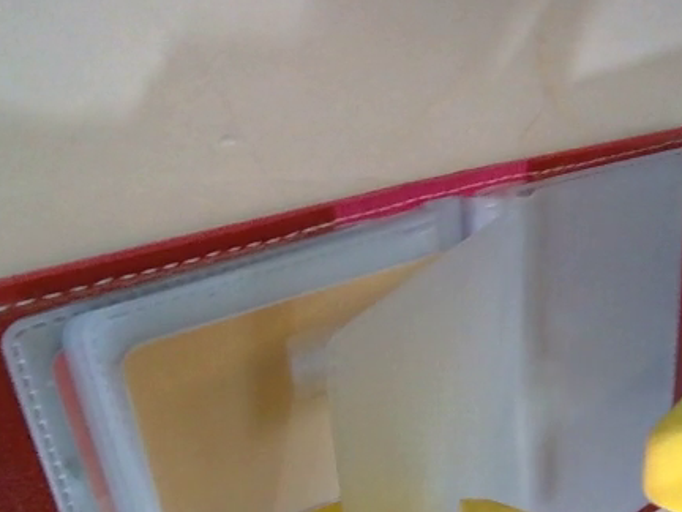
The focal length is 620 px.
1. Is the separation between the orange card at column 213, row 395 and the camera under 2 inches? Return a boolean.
False
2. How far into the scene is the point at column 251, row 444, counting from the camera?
Around 94 millimeters.
